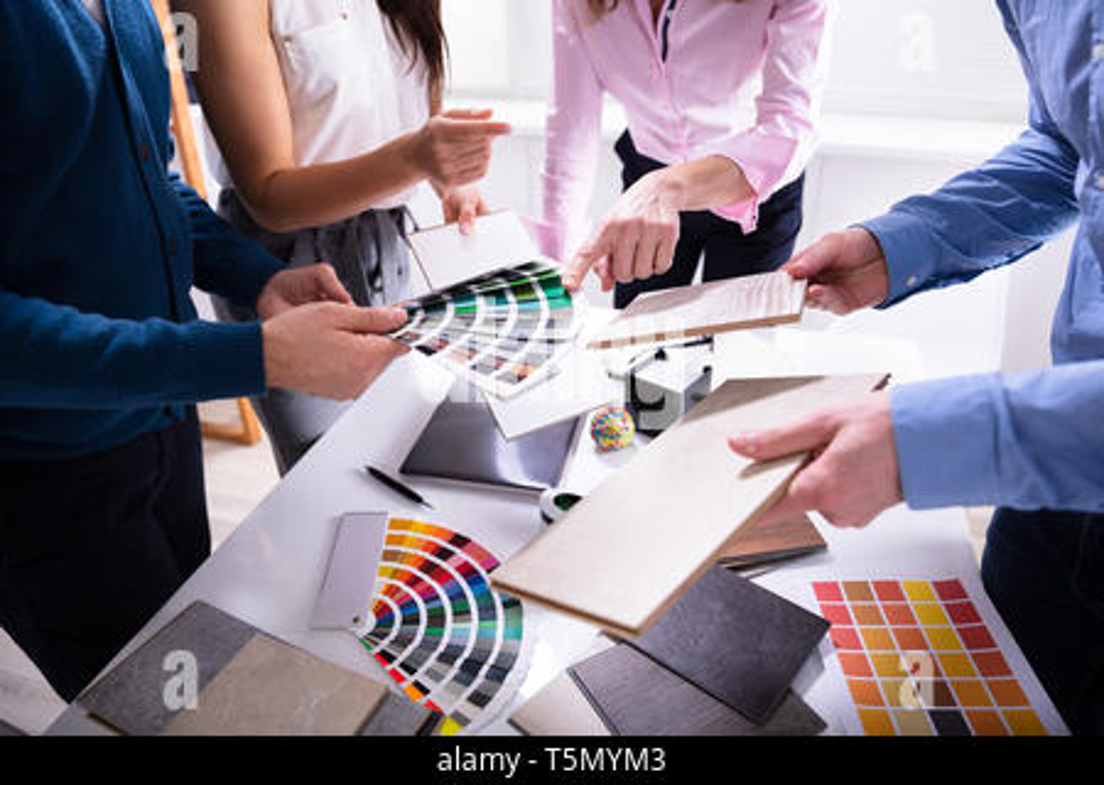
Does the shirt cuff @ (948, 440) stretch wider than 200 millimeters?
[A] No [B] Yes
[A] No

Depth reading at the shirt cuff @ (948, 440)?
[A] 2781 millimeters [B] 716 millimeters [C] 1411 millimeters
[B] 716 millimeters

